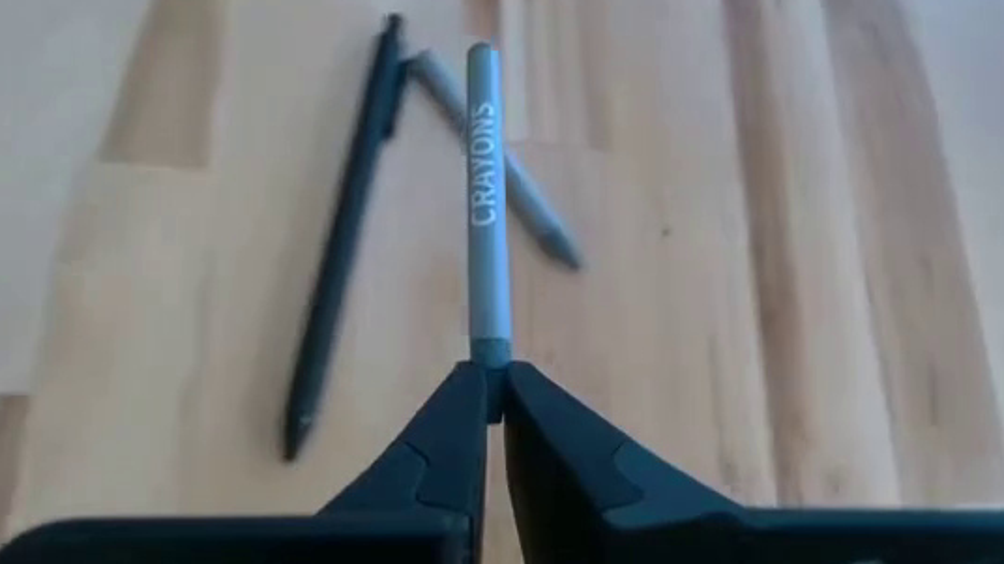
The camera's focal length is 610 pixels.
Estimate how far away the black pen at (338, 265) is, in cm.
19.3
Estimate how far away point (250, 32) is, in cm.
19.9
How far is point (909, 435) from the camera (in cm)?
19.9
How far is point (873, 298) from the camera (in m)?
0.210
